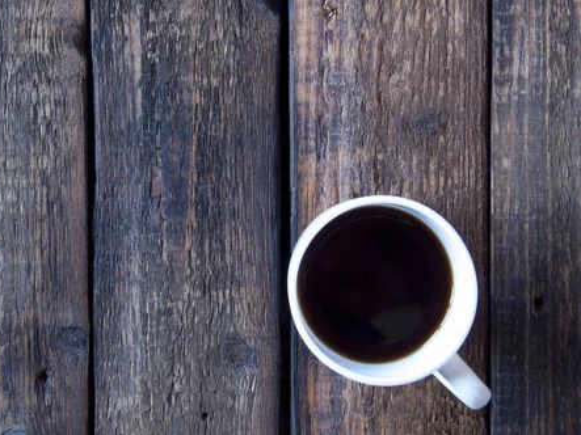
* **the black coffee in mug at (375, 284) width across:** 7.2 centimetres
* **the mug handle width:** 1.3 centimetres
* **width of the white ceramic mug at (436, 345) in scene:** 8.1 centimetres
* **the black coffee in mug at (375, 284) z-depth:** 51.3 centimetres
* **longest side of the white ceramic mug at (436, 345):** 11.4 centimetres
* **camera depth of the mug handle:** 48.3 centimetres
